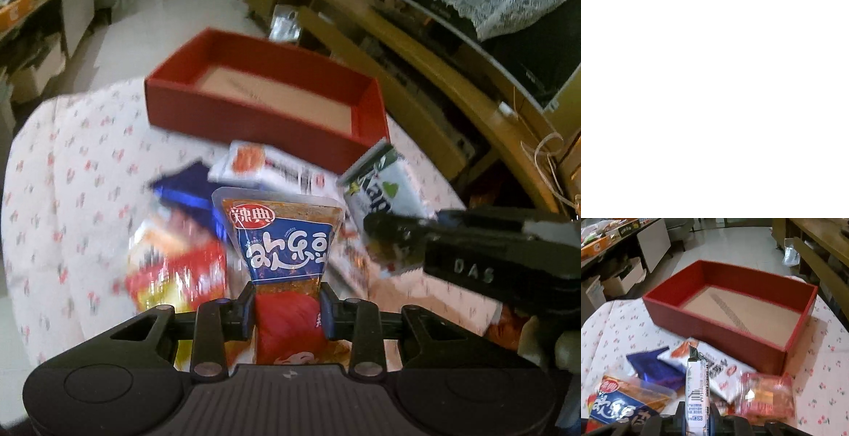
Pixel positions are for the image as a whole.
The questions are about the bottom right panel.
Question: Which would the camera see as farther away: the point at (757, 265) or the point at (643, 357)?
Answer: The point at (757, 265) is more distant.

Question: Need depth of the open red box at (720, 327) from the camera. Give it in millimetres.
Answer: About 272mm from the camera.

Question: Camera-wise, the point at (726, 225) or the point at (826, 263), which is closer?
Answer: The point at (826, 263) is nearer the lens.

